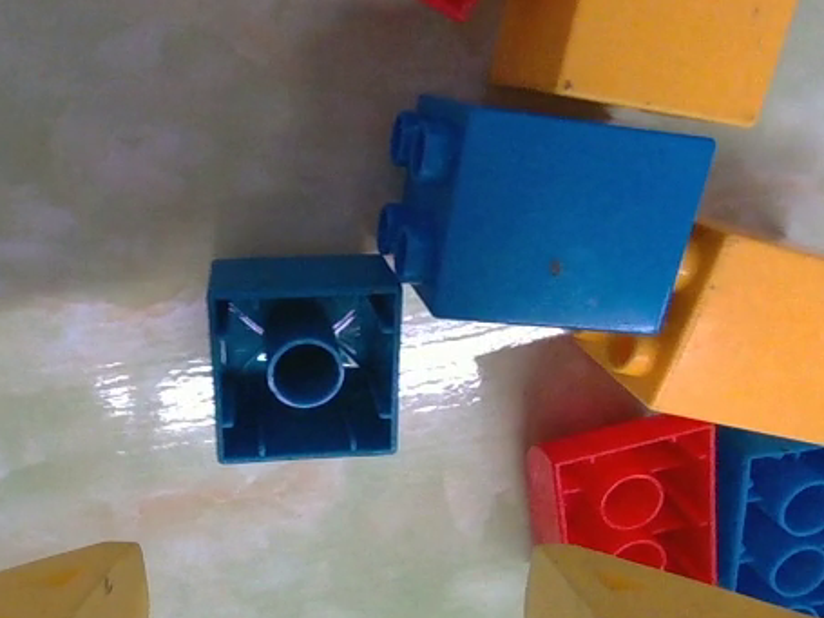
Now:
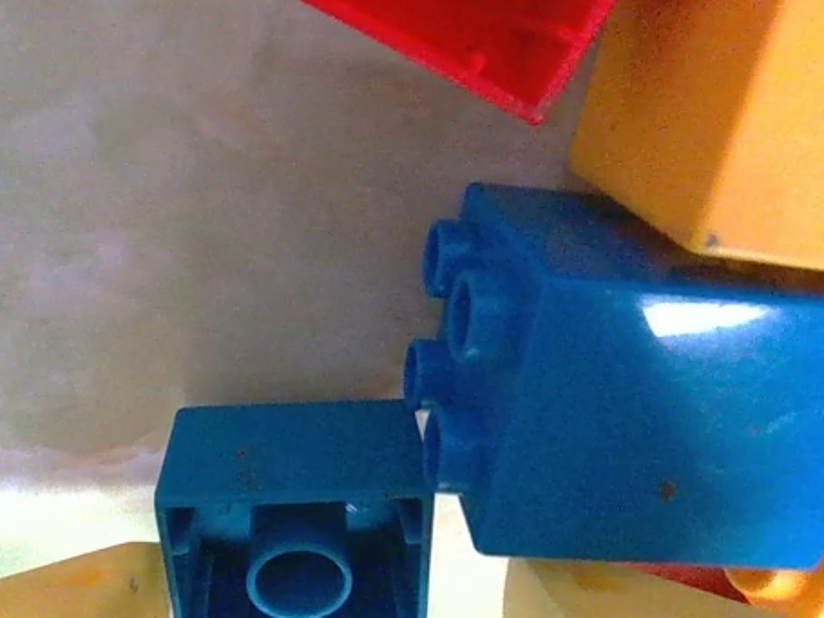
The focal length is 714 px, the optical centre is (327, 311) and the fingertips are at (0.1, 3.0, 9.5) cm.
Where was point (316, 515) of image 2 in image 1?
[318, 322]
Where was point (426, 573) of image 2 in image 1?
[397, 358]
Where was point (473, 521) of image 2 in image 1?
[429, 302]
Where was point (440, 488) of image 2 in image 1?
[406, 277]
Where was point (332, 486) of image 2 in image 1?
[329, 287]
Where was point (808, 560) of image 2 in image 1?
[650, 322]
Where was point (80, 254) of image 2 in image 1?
[144, 142]
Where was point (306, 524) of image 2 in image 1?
[310, 325]
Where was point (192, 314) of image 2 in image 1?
[223, 191]
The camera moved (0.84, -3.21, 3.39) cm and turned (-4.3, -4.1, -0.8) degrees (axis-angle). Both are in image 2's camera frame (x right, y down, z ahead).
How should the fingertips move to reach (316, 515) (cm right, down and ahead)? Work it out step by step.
Match in image 1: (318, 322)
Lens distortion: small
With the camera's turn undone = (318, 322) rotated by (4.3, 4.1, 0.8) degrees = (369, 269)
Disparity in y = 269 - 515 = -246 px
Pixels from centre = 269 - 311 = -42 px
Depth = (focal length * move down - pixels from centre * move ahead) / disparity = (714 * (-3.21) - (-42) * 3.39) / (-246) = (-2291.94 - (-142.38)) / (-246) = -2149.56 / (-246) = 8.7 cm
Right of the camera = (x - centre x) * depth / focal length = (316 - 327) * 8.7 / 714 = -0.1 cm
Down from the camera = (y - centre y) * depth / focal length = (515 - 311) * 8.7 / 714 = 2.5 cm
From the fingertips = (right, down, depth) - fingertips = (-0.1, 2.5, 8.7) - (0.1, 3.0, 9.5) = (-0.2, -0.5, -0.8) cm
Between the fingers? yes
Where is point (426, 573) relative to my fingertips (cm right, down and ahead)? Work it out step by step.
Match in image 1: (397, 358)
Lens distortion: small
With the camera's turn undone = (397, 358) rotated by (4.3, 4.1, 0.8) degrees = (449, 306)
Disparity in y = 306 - 573 = -267 px
Pixels from centre = 306 - 311 = -5 px
Depth = (focal length * move down - pixels from centre * move ahead) / disparity = (714 * (-3.21) - (-5) * 3.39) / (-267) = (-2291.94 - (-16.95)) / (-267) = -2274.99 / (-267) = 8.5 cm
Right of the camera = (x - centre x) * depth / focal length = (426 - 327) * 8.5 / 714 = 1.2 cm
Down from the camera = (y - centre y) * depth / focal length = (573 - 311) * 8.5 / 714 = 3.1 cm
From the fingertips = (right, down, depth) - fingertips = (1.2, 3.1, 8.5) - (0.1, 3.0, 9.5) = (1.1, 0.1, -1.0) cm
Between the fingers? yes
